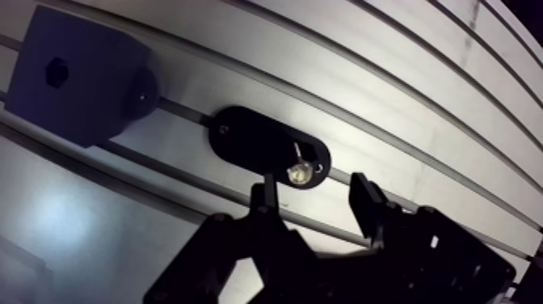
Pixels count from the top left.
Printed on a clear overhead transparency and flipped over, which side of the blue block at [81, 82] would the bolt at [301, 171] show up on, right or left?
left

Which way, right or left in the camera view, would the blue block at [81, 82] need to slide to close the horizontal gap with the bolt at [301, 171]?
right

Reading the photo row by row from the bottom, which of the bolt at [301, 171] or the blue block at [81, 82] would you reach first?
the bolt

